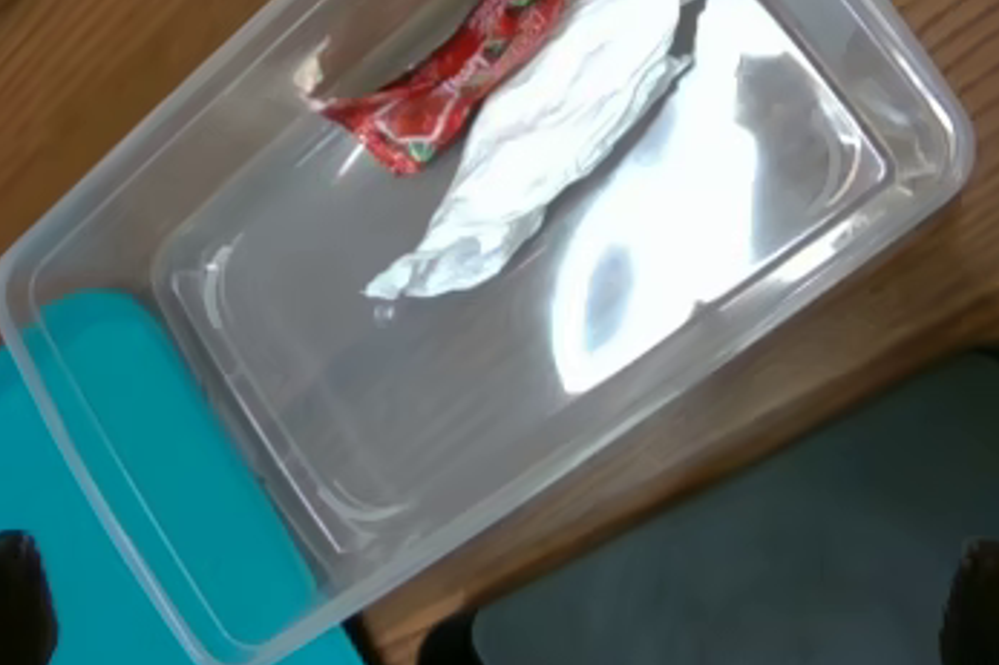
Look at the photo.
(1) Which side of the fingers is the red wrapper at (x=407, y=119) on, and how far over in inches? Number only. Positive means right.
Solution: -1.5
(2) With 8in more along my pointing direction, would I still be short of the red wrapper at (x=407, y=119)?
Solution: yes
